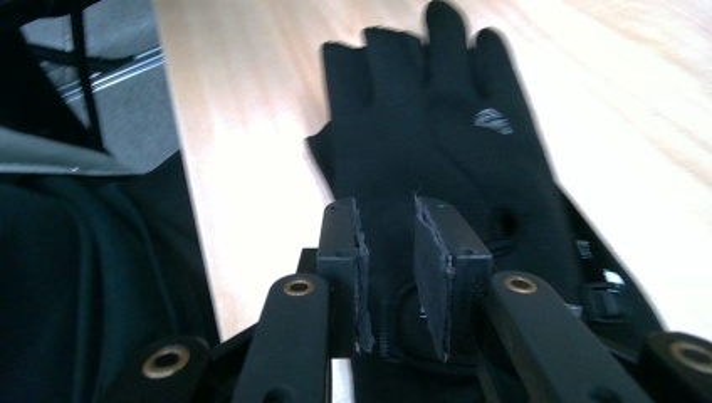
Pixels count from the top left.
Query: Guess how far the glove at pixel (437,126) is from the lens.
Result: 17.3 centimetres
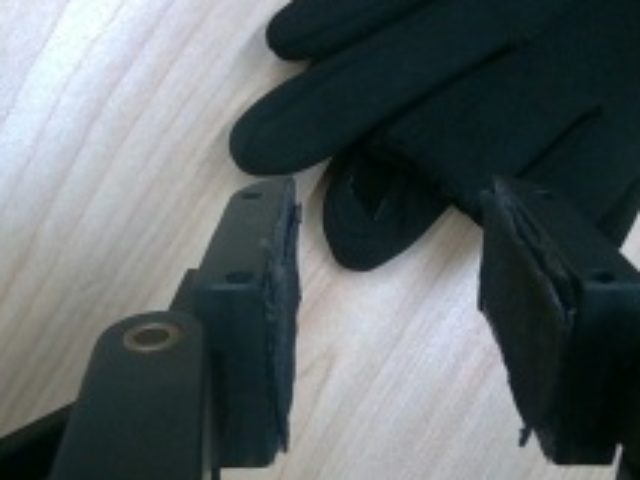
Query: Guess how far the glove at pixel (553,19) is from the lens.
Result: 19.3 centimetres
